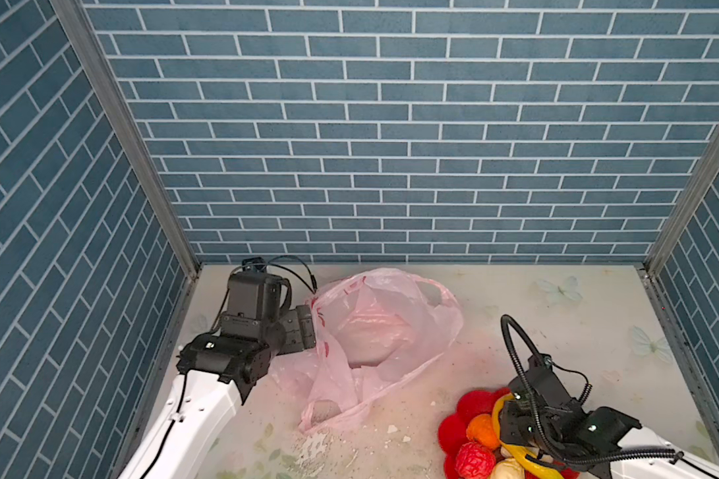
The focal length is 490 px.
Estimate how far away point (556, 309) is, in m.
1.16
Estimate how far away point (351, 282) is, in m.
0.91
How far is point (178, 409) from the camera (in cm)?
48.8
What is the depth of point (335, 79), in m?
0.91
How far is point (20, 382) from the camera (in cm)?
71.1
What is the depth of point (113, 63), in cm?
88.2
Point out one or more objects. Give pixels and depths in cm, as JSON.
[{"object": "red fake strawberry", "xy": [474, 460], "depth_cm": 83.3}]
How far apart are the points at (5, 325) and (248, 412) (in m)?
0.42
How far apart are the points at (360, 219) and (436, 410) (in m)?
0.49
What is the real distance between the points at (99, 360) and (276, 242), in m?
0.48
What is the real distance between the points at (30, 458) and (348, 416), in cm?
48.3
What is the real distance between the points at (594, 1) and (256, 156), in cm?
69.6
